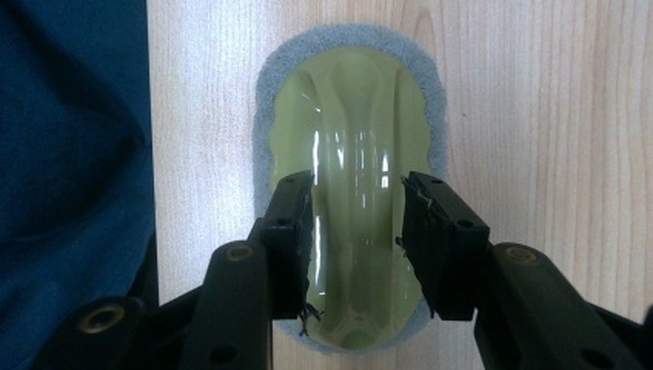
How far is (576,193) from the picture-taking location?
15.8cm

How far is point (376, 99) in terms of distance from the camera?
0.119 metres

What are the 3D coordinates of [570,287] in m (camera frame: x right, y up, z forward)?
(0.044, -0.019, 0.060)

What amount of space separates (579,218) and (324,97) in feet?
0.449

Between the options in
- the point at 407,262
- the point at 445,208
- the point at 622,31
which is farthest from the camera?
the point at 622,31

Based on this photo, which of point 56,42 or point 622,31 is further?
point 56,42

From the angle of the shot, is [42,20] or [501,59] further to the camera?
[42,20]

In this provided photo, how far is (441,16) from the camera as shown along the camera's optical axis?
0.493 ft

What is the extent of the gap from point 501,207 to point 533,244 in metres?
0.025

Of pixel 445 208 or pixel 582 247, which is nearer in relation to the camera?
pixel 445 208

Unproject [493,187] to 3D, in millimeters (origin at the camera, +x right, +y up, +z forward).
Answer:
(79, -1, 158)

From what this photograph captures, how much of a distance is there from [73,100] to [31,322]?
0.470 feet

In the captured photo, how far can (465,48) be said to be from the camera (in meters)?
0.152

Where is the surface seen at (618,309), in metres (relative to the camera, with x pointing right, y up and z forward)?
(0.144, -0.061, 0.164)

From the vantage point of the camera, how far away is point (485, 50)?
15.2 cm

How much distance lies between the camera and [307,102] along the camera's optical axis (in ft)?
0.404

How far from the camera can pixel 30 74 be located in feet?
0.568

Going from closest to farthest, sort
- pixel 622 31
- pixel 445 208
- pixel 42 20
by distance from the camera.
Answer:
pixel 445 208 → pixel 622 31 → pixel 42 20

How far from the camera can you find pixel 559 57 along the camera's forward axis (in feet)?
0.499

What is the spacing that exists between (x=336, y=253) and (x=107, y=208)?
173 mm

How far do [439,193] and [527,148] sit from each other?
97 mm

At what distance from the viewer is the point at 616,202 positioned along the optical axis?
15.9cm

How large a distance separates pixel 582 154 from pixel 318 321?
5.65 inches
